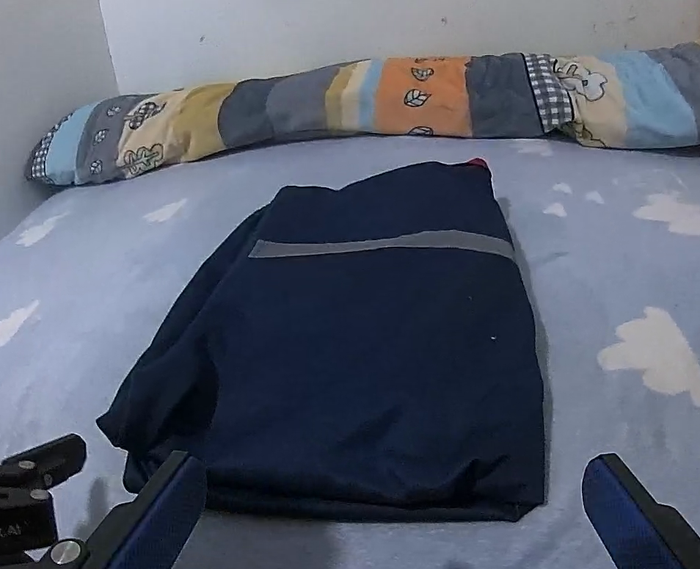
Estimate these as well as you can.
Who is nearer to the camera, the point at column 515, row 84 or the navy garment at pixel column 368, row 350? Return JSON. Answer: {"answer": "navy garment at pixel column 368, row 350"}
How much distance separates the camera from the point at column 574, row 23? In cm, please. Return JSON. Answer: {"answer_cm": 101.8}
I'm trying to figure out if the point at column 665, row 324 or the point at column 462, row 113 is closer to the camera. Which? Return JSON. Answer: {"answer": "point at column 665, row 324"}
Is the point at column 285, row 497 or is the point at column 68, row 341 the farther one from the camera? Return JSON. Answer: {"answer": "point at column 68, row 341"}
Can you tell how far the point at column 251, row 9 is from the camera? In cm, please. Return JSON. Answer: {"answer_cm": 115.3}
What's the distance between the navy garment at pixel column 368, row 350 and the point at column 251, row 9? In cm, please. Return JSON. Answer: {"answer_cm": 126.1}
